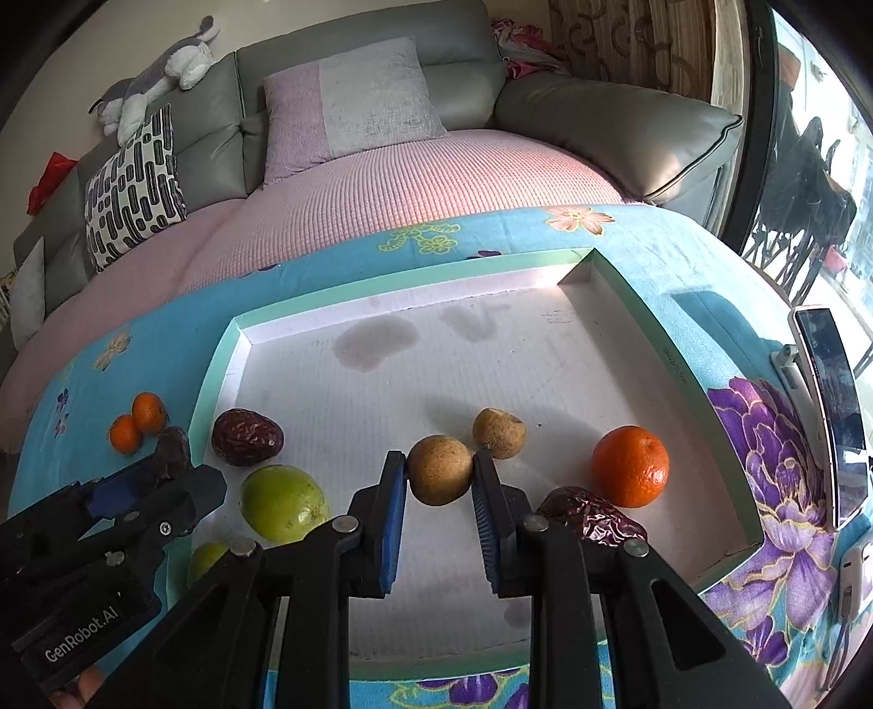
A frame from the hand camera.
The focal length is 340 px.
Operator: Suppose a robot labels objects in order along a horizontal pass, and the small orange located at (628, 461) gets a later label than the green fruit located at (283, 503). Did it start at the right or left? Answer in JSON.
Robot: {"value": "left"}
Operator: Is it wrong to say the green fruit located at (283, 503) isn't to the left of the small brown fruit located at (498, 432)? Answer in JSON.
Robot: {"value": "yes"}
Operator: To centre the small orange located at (628, 461) in a zoomed-in view, which direction should the view window pan, right or left? Answer in JSON.
Robot: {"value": "right"}
